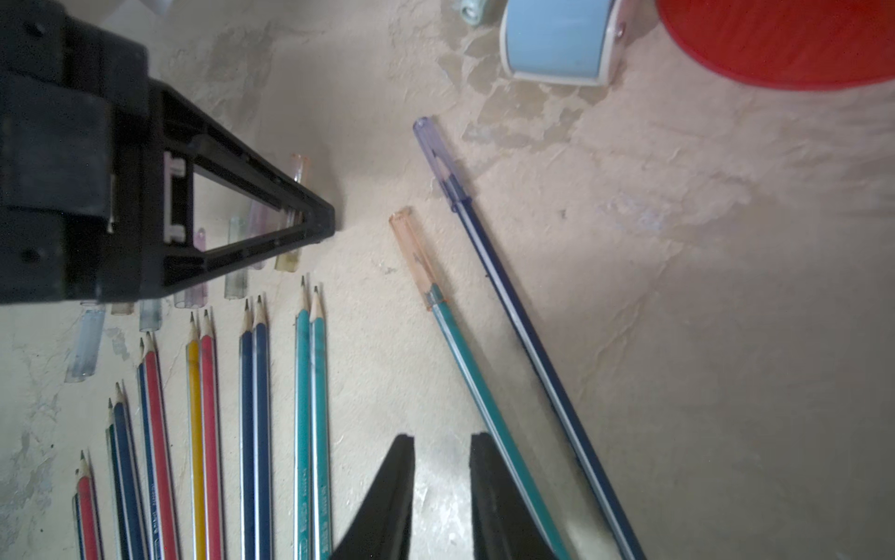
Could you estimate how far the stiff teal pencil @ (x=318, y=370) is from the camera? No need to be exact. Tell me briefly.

Estimated at 161 mm.

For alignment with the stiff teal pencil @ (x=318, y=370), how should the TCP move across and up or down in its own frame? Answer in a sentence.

Shift 64 mm left and 23 mm down.

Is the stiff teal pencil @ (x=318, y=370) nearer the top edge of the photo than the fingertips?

Yes.

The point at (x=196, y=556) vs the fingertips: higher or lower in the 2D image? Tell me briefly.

The point at (x=196, y=556) is lower in the 2D image.

